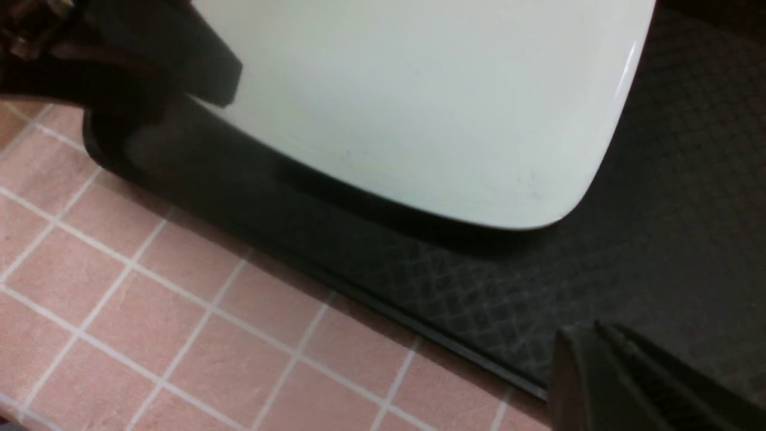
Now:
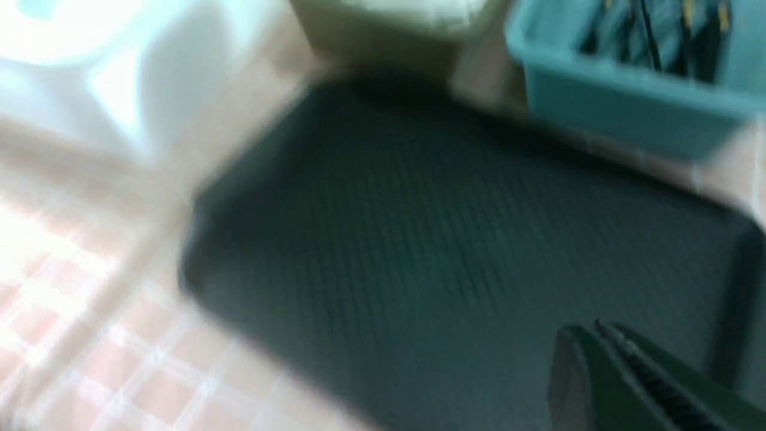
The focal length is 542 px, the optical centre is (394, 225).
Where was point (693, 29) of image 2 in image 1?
out of view
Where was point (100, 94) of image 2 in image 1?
out of view
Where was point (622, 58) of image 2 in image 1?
out of view
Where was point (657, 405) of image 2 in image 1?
on the gripper
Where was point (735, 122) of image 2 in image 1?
out of view
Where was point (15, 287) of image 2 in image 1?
out of view
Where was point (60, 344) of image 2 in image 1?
out of view
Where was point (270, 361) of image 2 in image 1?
[222, 252]
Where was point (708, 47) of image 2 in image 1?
out of view
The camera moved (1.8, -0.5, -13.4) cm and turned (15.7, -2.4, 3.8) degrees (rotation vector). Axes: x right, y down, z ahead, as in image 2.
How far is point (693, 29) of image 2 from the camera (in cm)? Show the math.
Match in image 1: out of view, so can't triangulate
Depth ≈ 61.7 cm
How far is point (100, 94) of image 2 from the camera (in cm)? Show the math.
Match in image 1: out of view, so can't triangulate
Depth ≈ 42.7 cm
